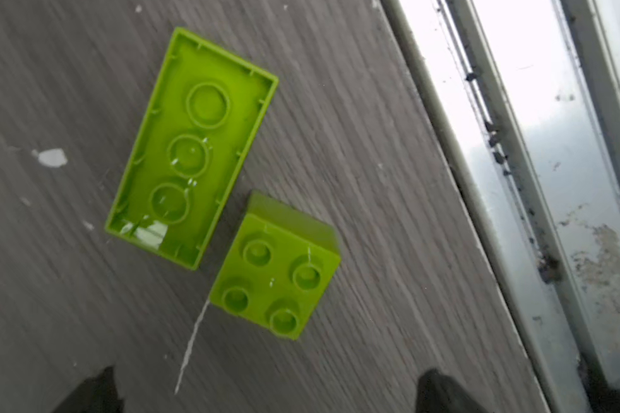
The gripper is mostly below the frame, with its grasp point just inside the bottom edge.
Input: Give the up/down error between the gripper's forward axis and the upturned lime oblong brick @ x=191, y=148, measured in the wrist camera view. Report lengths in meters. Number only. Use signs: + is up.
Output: +0.033
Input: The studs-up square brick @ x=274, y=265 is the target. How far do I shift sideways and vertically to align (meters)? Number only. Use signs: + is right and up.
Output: +0.005, +0.004
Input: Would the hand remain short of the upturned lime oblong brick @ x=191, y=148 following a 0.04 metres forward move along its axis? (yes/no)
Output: Yes.
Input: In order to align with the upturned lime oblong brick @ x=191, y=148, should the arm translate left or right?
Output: left
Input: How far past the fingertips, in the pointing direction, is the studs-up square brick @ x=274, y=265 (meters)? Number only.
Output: 0.039
